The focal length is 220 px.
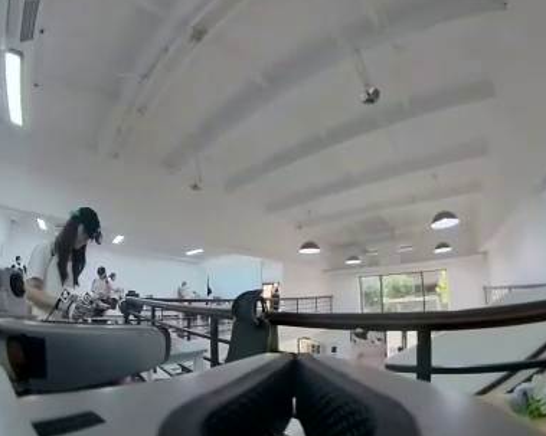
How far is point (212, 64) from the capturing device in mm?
2377

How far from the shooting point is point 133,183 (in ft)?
14.046

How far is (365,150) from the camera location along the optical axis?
12.800 ft

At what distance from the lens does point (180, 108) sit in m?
3.019

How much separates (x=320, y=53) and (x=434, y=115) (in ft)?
6.851

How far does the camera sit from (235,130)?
344.0cm

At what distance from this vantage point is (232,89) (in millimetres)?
2785

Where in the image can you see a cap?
(90, 220)

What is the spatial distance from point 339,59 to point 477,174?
4.303m

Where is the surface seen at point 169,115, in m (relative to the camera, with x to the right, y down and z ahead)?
(-1.599, -1.581, 3.116)

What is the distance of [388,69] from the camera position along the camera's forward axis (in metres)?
2.301

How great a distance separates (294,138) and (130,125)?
8.768 ft

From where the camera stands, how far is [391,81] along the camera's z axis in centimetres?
246.1

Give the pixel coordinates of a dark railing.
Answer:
[484,307]

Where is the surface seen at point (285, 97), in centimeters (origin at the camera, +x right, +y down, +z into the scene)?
(14.2, -159.9, 270.7)

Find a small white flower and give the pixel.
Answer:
(538, 399)

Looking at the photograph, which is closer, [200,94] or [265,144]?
[200,94]

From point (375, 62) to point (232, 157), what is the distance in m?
3.080

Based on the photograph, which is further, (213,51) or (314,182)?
(314,182)

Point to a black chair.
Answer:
(251, 324)

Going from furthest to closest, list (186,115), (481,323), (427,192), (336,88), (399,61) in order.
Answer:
(427,192)
(186,115)
(336,88)
(399,61)
(481,323)
